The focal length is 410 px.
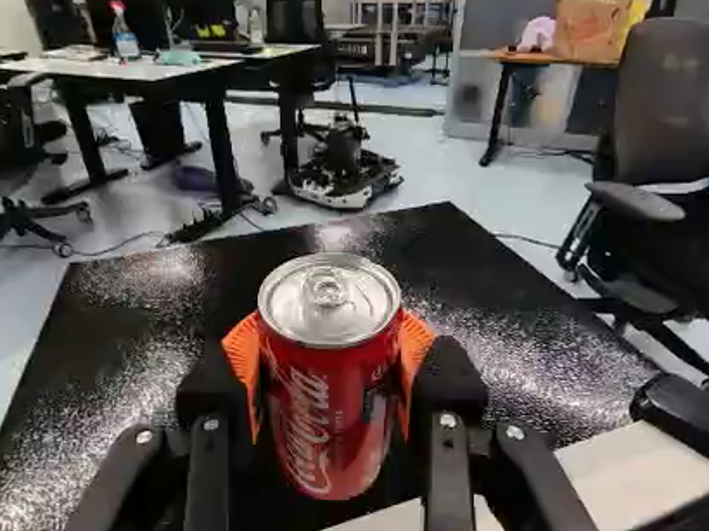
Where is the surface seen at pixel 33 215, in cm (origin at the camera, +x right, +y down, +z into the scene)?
(-165.1, -25.8, 200.5)

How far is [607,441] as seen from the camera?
0.887ft

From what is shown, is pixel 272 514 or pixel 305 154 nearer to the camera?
pixel 272 514

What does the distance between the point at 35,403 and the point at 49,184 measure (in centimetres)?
293.6

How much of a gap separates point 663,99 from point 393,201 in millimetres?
1416

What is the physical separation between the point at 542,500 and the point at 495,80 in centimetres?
350.5

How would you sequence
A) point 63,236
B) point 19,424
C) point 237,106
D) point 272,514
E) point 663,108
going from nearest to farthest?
point 272,514 → point 19,424 → point 663,108 → point 63,236 → point 237,106

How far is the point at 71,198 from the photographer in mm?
2443

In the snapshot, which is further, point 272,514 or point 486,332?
point 486,332

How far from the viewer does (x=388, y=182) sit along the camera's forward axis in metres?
2.521

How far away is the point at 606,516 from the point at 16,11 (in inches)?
262.08

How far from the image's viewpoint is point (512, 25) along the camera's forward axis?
2.867m

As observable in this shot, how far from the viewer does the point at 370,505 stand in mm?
234

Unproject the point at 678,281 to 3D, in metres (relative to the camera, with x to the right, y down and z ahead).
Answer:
(0.799, 0.037, 1.061)

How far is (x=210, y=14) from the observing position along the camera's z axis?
199.3 centimetres

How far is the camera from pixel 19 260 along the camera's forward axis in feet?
6.062

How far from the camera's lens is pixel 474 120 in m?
3.330

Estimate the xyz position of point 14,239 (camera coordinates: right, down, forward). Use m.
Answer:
(-1.755, -0.133, 2.007)

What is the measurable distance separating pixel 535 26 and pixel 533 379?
300.6 cm

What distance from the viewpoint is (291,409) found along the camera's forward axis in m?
0.159

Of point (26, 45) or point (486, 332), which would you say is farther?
point (26, 45)

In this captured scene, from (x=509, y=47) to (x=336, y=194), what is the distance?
1783 mm

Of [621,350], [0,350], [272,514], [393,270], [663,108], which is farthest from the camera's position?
[0,350]
